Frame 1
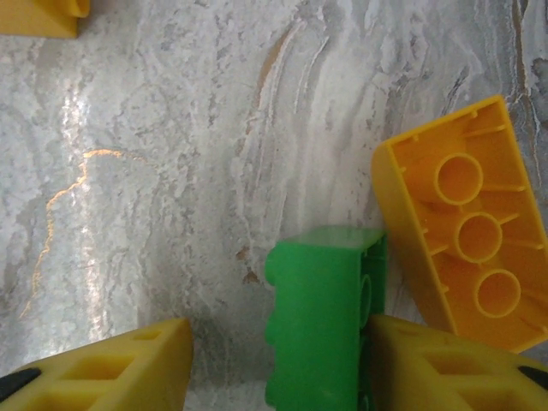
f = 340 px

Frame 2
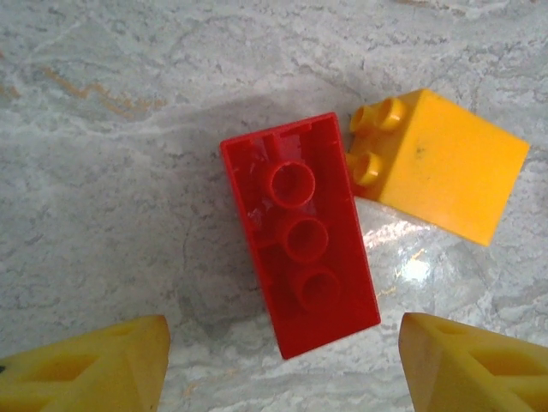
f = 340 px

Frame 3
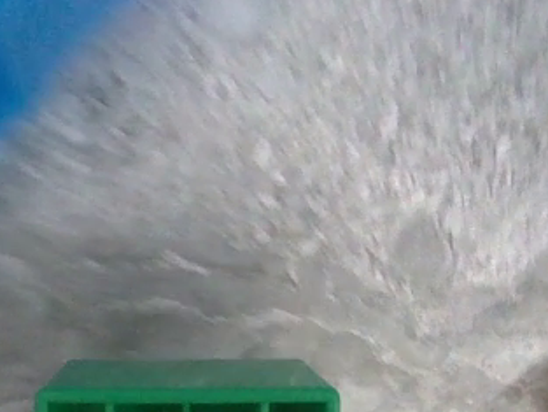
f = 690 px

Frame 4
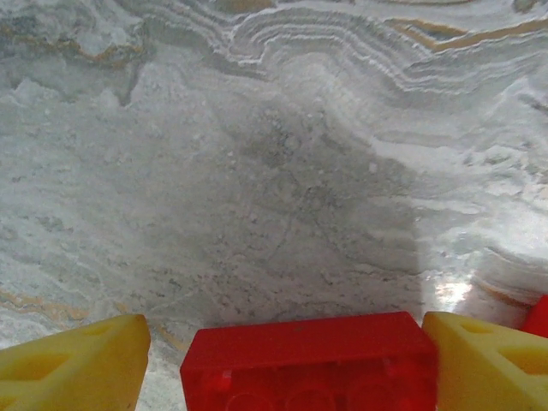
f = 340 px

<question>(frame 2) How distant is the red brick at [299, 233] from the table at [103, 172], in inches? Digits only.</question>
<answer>2.4</answer>
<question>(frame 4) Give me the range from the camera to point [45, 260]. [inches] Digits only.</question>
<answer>4.1</answer>
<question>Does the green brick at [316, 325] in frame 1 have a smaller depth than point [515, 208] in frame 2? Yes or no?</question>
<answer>Yes.</answer>
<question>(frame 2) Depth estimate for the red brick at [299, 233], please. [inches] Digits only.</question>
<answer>3.9</answer>
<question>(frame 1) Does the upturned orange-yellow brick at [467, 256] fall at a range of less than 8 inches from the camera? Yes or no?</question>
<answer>Yes.</answer>
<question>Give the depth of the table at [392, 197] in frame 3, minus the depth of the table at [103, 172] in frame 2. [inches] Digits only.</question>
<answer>1.0</answer>
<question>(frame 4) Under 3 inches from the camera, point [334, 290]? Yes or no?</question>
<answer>No.</answer>
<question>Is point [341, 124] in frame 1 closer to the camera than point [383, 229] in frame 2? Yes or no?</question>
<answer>Yes.</answer>
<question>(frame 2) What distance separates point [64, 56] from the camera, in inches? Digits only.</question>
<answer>3.7</answer>
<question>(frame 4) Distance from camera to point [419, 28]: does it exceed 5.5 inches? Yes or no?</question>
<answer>No.</answer>
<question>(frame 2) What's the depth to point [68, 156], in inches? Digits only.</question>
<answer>3.8</answer>
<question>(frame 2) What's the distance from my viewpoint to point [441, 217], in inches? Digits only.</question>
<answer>3.6</answer>
